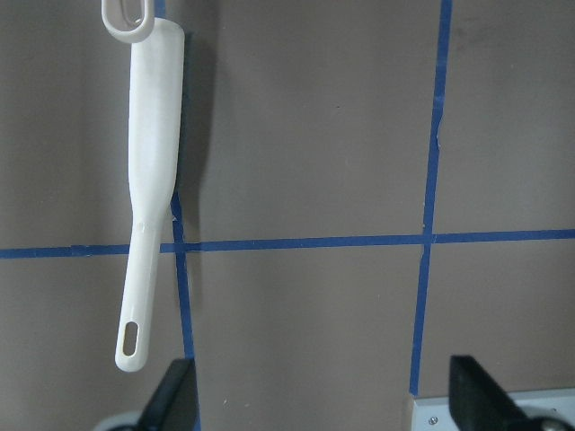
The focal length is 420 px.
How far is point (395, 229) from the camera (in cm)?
41.0
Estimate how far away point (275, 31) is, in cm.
35.4
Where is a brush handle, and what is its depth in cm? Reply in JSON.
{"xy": [156, 69], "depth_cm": 31.2}
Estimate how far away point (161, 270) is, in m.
0.407
